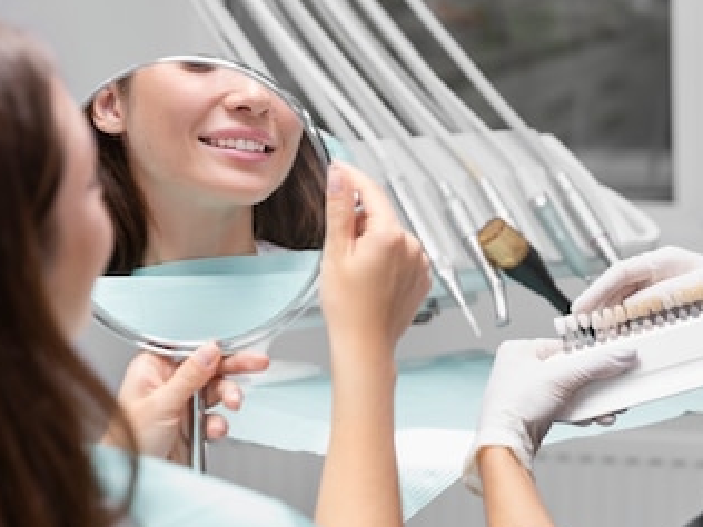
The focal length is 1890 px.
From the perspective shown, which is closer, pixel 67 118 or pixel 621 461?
pixel 67 118

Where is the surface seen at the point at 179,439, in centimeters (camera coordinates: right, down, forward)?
(-14, 14, 156)

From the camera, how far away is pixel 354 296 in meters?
1.37

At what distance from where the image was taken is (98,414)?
109cm

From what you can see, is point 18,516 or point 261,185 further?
point 261,185

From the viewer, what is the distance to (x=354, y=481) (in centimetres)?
128

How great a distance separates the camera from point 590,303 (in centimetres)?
161

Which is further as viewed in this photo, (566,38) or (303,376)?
(566,38)

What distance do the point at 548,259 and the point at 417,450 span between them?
46 centimetres

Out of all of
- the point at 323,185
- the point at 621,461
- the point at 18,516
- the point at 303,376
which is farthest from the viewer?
the point at 621,461

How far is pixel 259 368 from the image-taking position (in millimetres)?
1543

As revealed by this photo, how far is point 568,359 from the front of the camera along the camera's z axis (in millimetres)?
1450

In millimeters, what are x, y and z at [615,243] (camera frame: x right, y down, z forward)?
(293, -22, 2095)

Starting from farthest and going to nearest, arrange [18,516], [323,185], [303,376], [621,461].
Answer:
[621,461] > [303,376] > [323,185] > [18,516]

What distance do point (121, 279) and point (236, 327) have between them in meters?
0.10

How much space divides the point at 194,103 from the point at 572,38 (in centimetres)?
145

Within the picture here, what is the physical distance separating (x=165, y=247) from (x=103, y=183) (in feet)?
0.31

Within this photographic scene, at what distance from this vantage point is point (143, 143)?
1.52 m

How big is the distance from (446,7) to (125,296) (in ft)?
4.78

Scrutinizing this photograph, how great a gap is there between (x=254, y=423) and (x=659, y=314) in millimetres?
493

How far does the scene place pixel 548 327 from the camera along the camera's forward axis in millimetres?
2553

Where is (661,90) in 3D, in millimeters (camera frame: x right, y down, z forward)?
(471, -263, 2856)

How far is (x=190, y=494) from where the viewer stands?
3.61 ft
